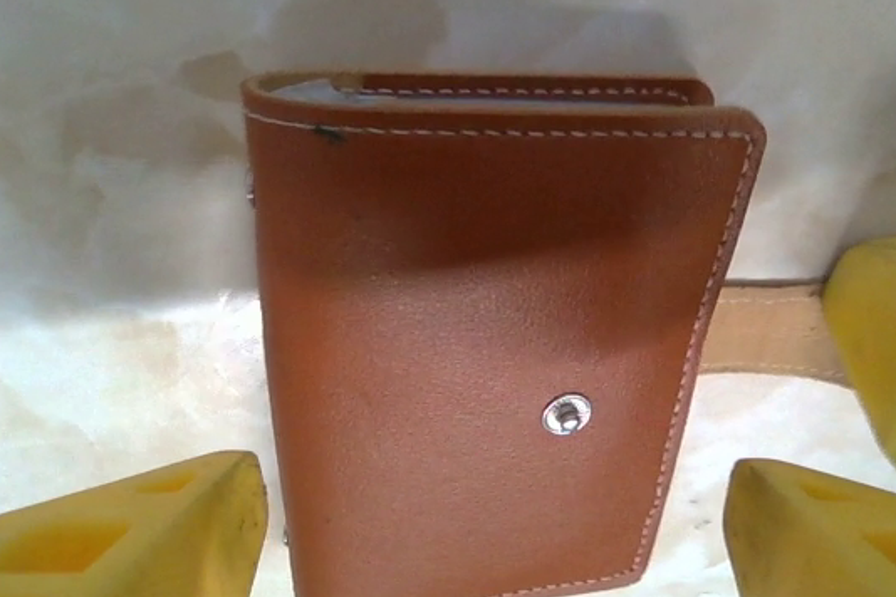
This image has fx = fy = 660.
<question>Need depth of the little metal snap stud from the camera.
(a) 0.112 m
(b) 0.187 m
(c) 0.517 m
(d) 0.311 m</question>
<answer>(a) 0.112 m</answer>
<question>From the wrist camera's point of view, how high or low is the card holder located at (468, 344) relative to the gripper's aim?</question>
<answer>up: 0.014 m</answer>
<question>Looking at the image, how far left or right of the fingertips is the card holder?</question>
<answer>left: 0.004 m</answer>
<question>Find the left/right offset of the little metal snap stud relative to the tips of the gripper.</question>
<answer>right: 0.012 m</answer>
